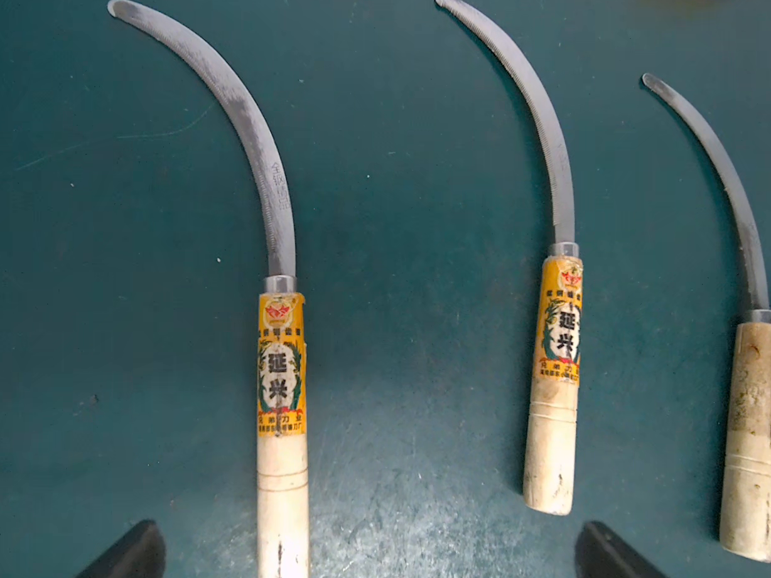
In the camera image, which way should you not move to go from the grey blade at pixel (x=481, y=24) toward the handle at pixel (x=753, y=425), left or right?
left
Would the horizontal pixel coordinate of the centre be smaller than that of the handle?
yes
If y counts upward from the bottom of the image, does min(y of the grey blade, y of the handle) equal the y of the grey blade?
no
